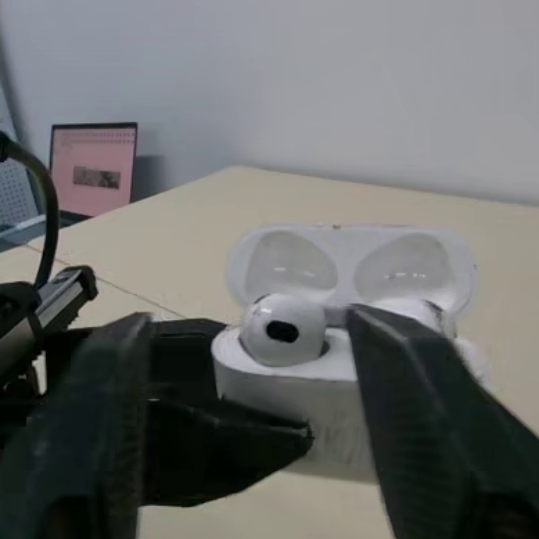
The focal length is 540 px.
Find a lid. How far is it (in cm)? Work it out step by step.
Location: (337, 265)
Edges: (229, 259), (476, 274)
Size in the image = √((476 - 229)² + (274 - 259)²) = 247 px
Actual size ≈ 5.4 cm
Distance from the camera = focal length × actual size / size in the image = 540 × 5.4 / 247 = 11.8 cm
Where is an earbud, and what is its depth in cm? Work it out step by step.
Location: (284, 326)
Edges: (240, 329), (324, 329)
Size in the image = 324 - 240 = 84 px
Actual size ≈ 1.8 cm
Distance from the camera = focal length × actual size / size in the image = 540 × 1.8 / 84 = 11.6 cm
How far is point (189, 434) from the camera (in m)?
0.11
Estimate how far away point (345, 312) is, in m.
0.11
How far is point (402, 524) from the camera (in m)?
0.08
